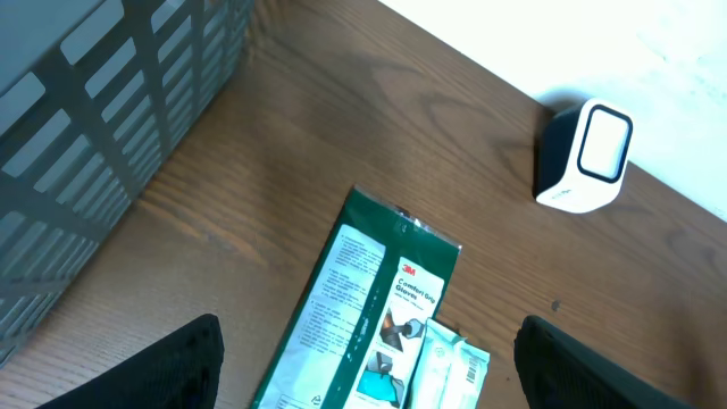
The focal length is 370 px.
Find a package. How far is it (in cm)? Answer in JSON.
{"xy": [344, 359], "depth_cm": 33.4}
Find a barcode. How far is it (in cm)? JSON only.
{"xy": [473, 359], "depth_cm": 38.0}
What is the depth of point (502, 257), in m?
0.442
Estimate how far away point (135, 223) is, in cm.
31.4
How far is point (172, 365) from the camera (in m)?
0.074
